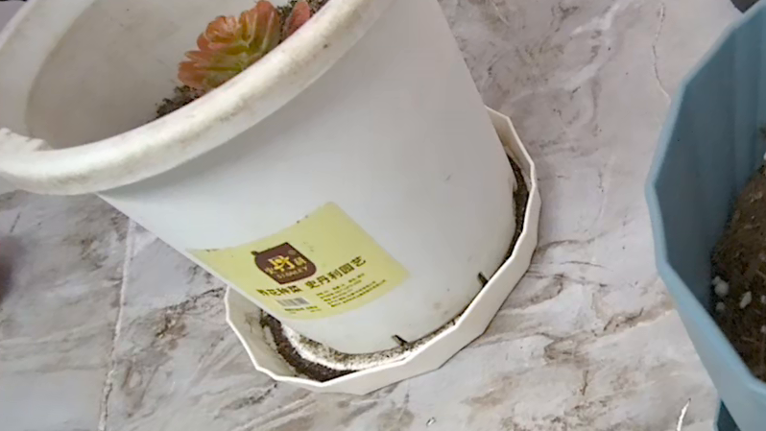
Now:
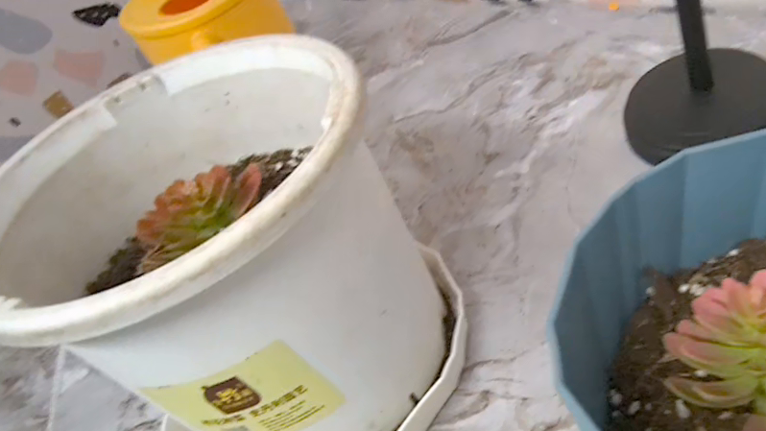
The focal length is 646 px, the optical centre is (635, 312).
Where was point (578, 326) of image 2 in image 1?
[682, 194]
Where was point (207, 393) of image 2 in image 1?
[258, 259]
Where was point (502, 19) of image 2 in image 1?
out of view
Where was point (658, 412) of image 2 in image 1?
out of view
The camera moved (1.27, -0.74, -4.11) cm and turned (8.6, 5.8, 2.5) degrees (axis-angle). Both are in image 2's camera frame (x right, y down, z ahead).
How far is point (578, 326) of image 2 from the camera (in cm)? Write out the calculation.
In image 1: (682, 194)
Lens distortion: small, but non-square pixels can throw off triangulation
Depth by eye ≈ 20.6 cm
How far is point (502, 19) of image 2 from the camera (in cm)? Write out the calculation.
In image 1: out of view, so can't triangulate
Depth by eye ≈ 58.5 cm
